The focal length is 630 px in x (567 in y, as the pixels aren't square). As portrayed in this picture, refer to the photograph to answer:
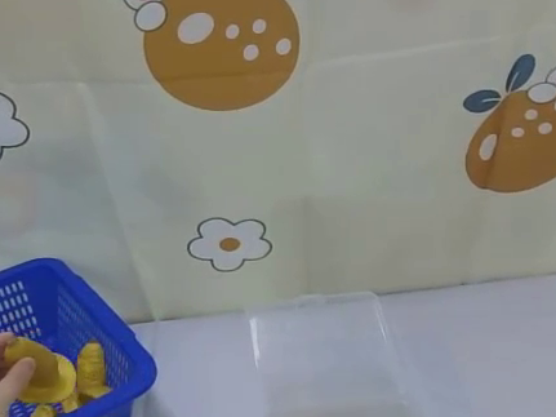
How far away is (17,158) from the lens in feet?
2.010

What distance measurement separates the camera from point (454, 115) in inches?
25.26

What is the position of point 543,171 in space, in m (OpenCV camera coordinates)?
(0.277, -0.045, 0.713)

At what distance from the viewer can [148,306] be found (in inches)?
29.39

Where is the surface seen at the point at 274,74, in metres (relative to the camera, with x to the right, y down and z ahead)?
(-0.004, -0.132, 0.560)

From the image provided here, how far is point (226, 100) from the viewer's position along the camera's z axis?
0.574 m

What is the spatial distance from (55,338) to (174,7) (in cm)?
45.6

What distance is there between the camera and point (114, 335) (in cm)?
59.7

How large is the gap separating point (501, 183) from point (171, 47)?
39.3 cm

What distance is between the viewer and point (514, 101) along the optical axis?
2.145ft

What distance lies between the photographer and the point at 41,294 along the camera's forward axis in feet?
2.330

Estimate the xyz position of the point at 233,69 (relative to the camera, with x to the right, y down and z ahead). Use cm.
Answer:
(-4.0, -13.6, 55.3)

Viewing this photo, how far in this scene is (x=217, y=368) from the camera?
687mm

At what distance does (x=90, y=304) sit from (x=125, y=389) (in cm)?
12.8

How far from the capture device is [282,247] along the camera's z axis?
2.322 ft
